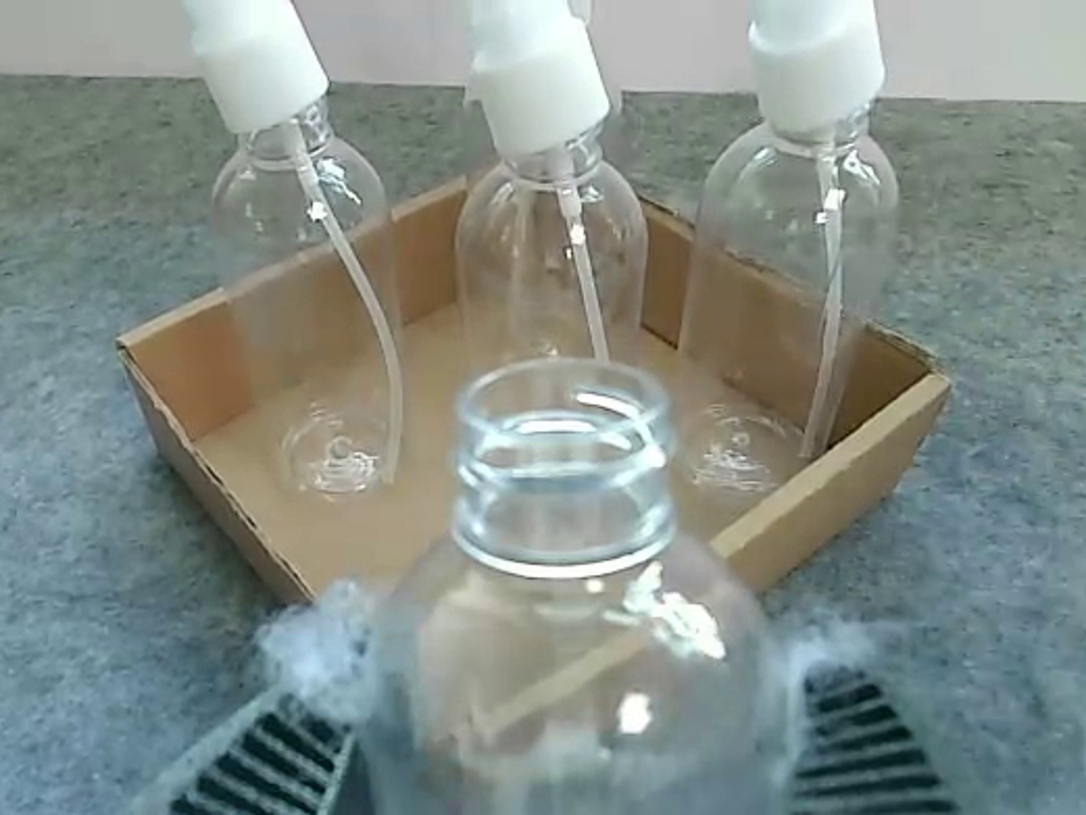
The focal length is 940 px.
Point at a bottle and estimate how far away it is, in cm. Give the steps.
Position in the image: (301, 199)
Edge pixels: (221, 253), (391, 232)
Apparent span = sqrt((391 - 221)**2 + (253 - 232)**2) = 171 px
Actual span ~ 4.1 cm
Distance from the camera = focal length * actual span / apparent span = 940 * 4.1 / 171 = 22.5 cm
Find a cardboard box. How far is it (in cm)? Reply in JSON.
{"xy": [305, 542], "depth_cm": 26.0}
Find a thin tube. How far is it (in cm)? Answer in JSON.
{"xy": [301, 155], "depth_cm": 20.7}
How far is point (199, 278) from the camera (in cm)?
34.9
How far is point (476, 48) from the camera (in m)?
0.179
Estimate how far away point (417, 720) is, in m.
0.112
